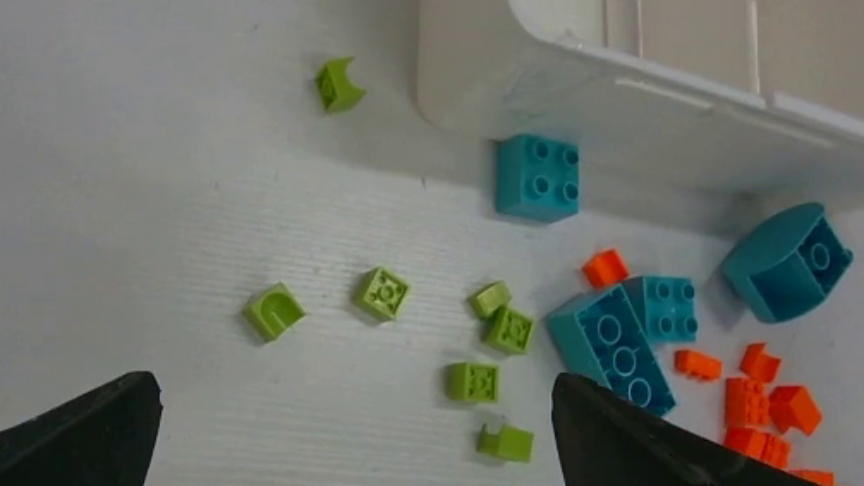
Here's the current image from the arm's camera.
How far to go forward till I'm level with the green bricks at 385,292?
4 inches or so.
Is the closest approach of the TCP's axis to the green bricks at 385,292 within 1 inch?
No.
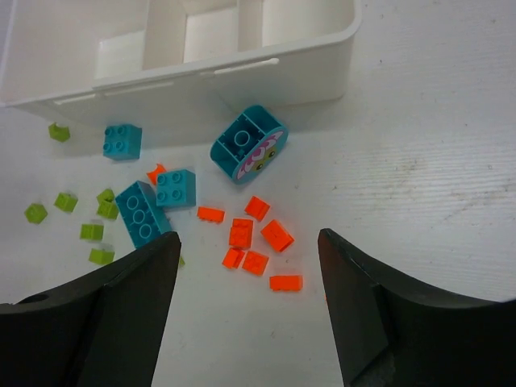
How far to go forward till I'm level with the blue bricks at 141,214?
4 inches or so.
